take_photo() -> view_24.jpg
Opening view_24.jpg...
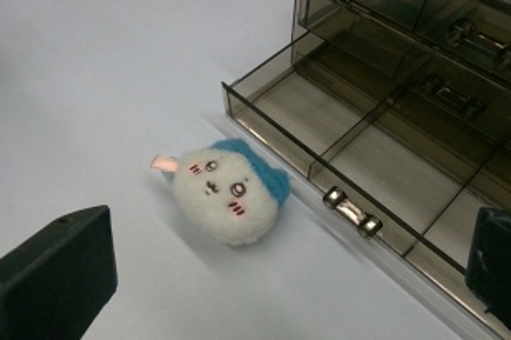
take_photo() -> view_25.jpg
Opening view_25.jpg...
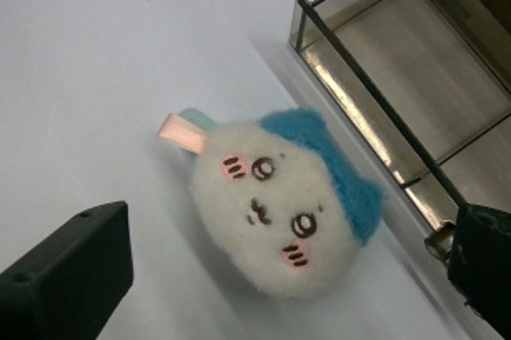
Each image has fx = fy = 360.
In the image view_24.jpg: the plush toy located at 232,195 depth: 0.186 m
